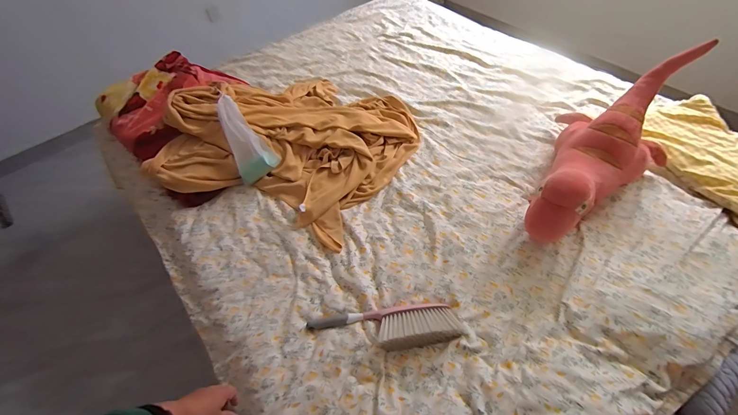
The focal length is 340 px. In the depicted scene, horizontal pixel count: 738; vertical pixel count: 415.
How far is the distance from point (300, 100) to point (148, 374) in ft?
3.999

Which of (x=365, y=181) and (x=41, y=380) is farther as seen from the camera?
(x=41, y=380)

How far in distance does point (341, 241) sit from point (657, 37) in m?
2.194

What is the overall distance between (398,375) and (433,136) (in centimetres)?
80.4

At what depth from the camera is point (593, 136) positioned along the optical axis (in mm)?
930

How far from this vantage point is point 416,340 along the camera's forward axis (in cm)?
78.9

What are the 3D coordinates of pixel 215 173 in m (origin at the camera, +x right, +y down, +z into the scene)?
(-0.500, -0.112, 1.102)

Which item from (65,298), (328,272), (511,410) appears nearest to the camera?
(511,410)

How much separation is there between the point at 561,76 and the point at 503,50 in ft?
0.904

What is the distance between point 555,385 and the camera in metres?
0.674

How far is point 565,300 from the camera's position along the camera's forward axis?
799mm

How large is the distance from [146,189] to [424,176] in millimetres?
954

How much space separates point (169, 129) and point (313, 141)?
500 mm

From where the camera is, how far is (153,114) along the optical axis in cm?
122.2

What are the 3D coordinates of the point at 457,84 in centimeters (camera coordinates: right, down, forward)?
(36.0, -50.1, 138.0)

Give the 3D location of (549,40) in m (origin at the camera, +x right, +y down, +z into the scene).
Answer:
(1.245, -1.154, 2.340)

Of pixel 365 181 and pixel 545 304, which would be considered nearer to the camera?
pixel 545 304

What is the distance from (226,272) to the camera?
3.154ft

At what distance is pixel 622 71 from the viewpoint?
2.064m

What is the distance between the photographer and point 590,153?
0.909 m

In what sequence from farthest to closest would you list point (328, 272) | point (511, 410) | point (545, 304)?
point (328, 272), point (545, 304), point (511, 410)

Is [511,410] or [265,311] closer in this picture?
[511,410]

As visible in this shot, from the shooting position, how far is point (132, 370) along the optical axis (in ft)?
4.289
